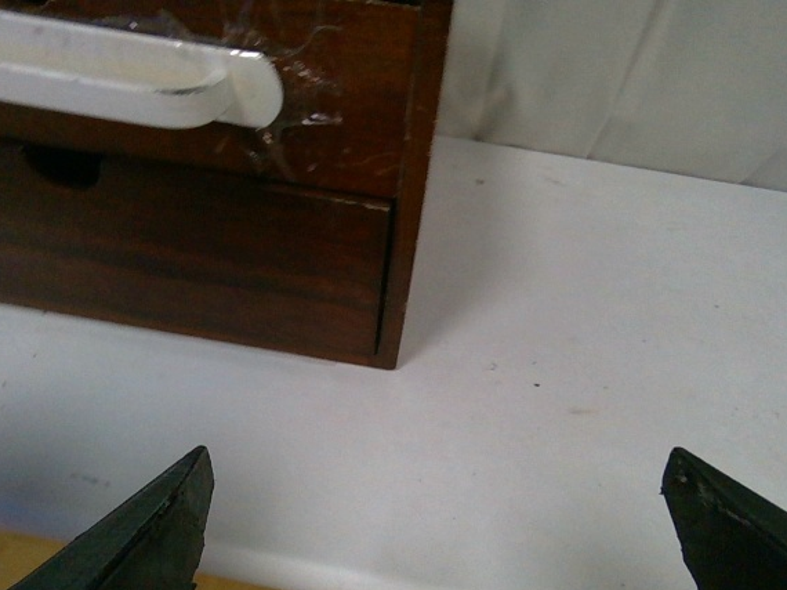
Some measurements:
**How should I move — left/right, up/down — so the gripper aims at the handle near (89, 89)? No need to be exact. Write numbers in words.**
one hundred seventeen millimetres left; forty-nine millimetres up

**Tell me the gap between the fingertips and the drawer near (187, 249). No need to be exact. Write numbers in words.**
two hundred twenty-nine millimetres

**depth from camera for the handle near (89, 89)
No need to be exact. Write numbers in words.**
two hundred one millimetres

